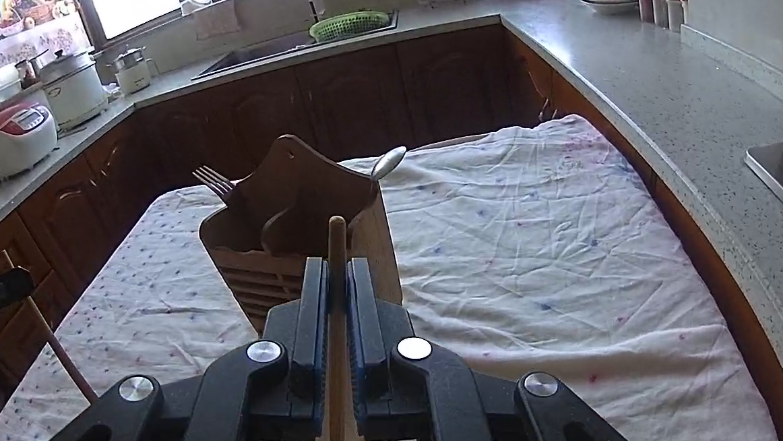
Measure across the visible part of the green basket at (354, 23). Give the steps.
Physical size ~ 29.3 cm
Edges: (310, 34), (389, 15)
Apparent size = sqrt((389 - 310)**2 + (34 - 15)**2) = 81 px
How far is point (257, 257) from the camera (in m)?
0.32
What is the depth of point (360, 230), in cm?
28.9
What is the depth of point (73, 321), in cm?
47.2
